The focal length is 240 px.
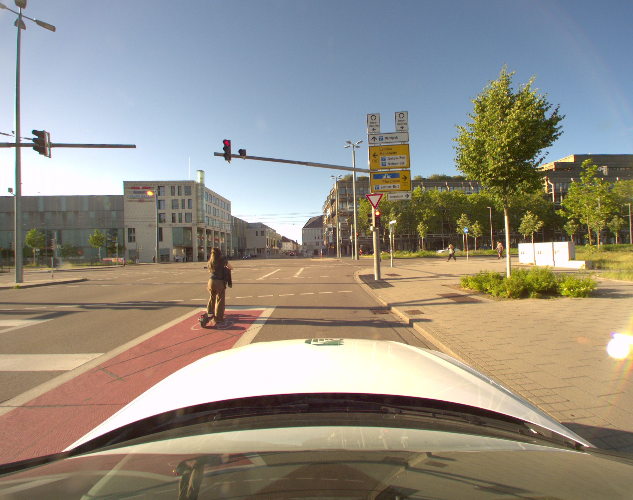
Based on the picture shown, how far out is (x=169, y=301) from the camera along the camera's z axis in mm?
7349

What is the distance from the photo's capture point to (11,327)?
486cm

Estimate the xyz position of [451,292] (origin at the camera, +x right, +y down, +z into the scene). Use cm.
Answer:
(397, 133, 721)

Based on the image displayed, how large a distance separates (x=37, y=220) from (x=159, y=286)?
79.6 m

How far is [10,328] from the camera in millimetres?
4818

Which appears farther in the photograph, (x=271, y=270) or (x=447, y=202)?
(x=447, y=202)

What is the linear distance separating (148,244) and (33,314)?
66130 millimetres

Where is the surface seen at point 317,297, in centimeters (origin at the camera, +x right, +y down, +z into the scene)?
(-12, 156, 764)

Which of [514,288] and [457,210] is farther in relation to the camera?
[457,210]

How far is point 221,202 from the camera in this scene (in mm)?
79773

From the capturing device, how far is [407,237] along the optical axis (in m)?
67.3

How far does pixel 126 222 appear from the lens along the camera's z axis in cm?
6022

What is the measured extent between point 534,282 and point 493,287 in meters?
1.01

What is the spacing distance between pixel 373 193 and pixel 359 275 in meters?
4.60

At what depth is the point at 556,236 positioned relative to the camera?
6838 cm

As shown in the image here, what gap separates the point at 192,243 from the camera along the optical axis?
61.5 m

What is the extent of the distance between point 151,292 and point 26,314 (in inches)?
122

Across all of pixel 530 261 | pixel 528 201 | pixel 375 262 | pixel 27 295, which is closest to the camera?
pixel 27 295

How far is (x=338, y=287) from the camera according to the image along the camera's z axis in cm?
928

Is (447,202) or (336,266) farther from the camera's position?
(447,202)

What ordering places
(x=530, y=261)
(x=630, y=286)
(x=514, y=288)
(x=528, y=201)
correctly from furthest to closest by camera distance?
(x=528, y=201) > (x=530, y=261) > (x=630, y=286) > (x=514, y=288)

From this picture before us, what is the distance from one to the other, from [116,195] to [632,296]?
81834mm

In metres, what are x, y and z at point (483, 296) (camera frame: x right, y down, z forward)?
(4.39, 1.29, 6.38)
